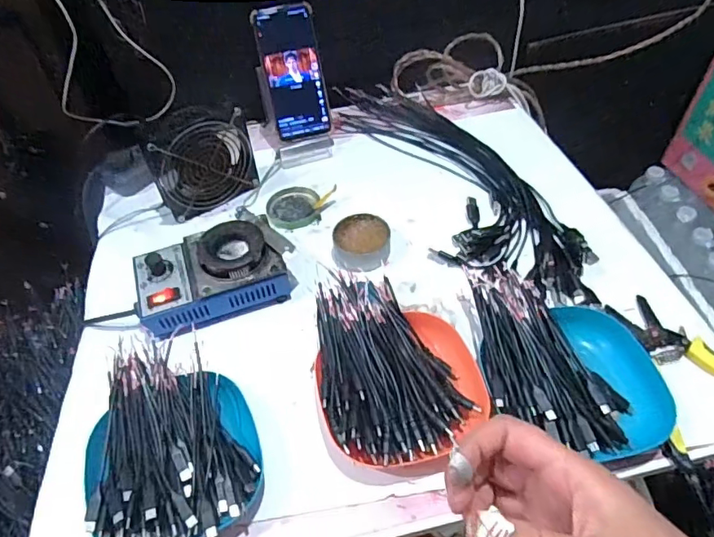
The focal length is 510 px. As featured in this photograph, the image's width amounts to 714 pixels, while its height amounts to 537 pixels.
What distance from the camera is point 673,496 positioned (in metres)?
0.605

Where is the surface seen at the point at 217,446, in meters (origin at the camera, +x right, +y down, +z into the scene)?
(-0.115, 0.145, 0.413)

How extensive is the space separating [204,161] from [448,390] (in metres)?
0.380

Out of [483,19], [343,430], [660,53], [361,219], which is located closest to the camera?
[343,430]

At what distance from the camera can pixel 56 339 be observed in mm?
775

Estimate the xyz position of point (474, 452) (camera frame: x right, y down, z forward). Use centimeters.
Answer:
(6.2, 9.7, 27.1)

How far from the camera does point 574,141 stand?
43.38 inches

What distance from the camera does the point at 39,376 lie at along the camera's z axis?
0.750m

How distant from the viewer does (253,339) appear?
1.688 ft

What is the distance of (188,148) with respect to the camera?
57.6 centimetres

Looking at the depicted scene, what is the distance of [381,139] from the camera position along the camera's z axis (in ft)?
2.317

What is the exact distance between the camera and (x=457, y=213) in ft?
1.992

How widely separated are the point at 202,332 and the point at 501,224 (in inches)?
13.83

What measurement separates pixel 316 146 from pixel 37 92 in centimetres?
36.2

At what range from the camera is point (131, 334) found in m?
0.461

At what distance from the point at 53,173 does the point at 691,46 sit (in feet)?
3.410

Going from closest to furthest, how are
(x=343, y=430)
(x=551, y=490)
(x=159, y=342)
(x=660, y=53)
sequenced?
(x=551, y=490) < (x=343, y=430) < (x=159, y=342) < (x=660, y=53)

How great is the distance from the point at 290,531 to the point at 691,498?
487 mm

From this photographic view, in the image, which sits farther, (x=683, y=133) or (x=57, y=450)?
(x=683, y=133)

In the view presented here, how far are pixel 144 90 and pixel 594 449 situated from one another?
65.0 cm

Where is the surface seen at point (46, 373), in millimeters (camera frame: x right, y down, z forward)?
(-470, 159, 756)

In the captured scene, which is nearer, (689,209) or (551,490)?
(551,490)

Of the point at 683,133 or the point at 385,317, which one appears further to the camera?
the point at 683,133
